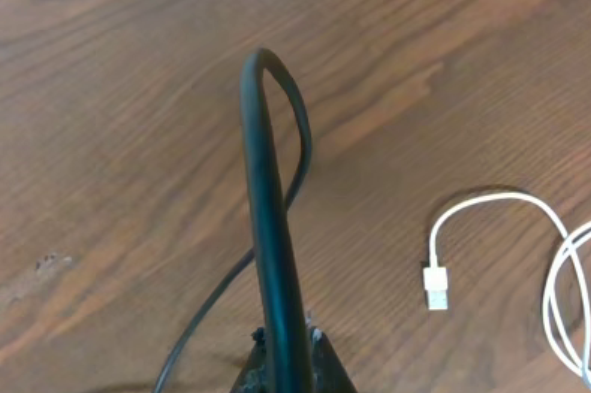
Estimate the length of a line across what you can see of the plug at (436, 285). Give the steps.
Real size ~ 2.7 cm
Opposite edges: (436, 266), (436, 310)
Apparent size = 310 - 266 = 44 px
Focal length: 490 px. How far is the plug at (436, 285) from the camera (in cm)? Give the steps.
Depth = focal length * real size / apparent size = 490 * 2.7 / 44 = 30.1 cm
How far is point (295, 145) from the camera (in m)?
0.354
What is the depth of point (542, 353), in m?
0.292
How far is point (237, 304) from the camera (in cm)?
32.2
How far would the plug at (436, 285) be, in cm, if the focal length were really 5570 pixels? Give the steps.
Depth = focal length * real size / apparent size = 5570 * 2.7 / 44 = 341.8 cm
